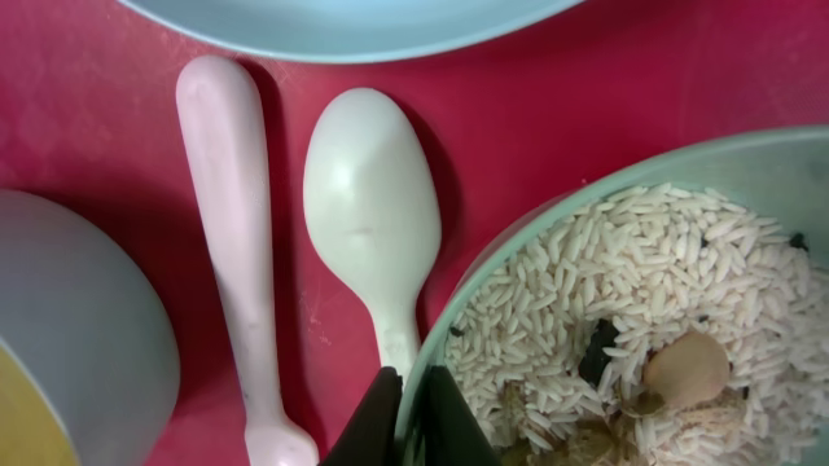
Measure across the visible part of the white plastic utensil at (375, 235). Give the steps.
True size ≈ 3.1 cm
Opposite edges: (317, 252), (438, 217)
Size in the image = √((438 - 317)² + (252 - 217)²) = 126 px
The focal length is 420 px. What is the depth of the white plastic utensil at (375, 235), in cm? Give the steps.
Distance from the camera = focal length × true size / size in the image = 420 × 3.1 / 126 = 10.3 cm
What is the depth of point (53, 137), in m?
0.119
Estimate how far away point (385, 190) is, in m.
0.098
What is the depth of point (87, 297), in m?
0.105
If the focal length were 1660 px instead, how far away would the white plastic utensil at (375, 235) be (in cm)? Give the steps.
Distance from the camera = focal length × true size / size in the image = 1660 × 3.1 / 126 = 40.8 cm
